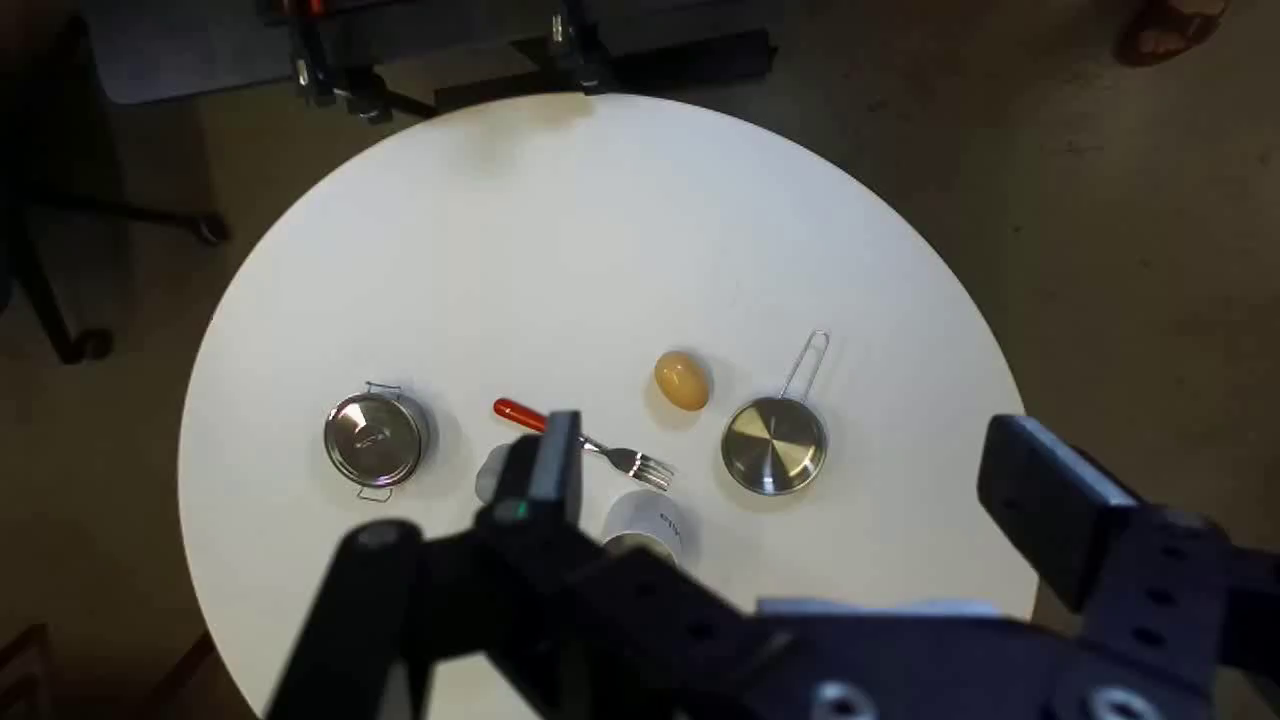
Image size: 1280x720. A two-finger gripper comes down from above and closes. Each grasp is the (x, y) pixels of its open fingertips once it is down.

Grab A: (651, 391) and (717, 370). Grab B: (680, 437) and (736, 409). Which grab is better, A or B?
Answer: A

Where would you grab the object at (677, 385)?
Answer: [[655, 391], [711, 363]]

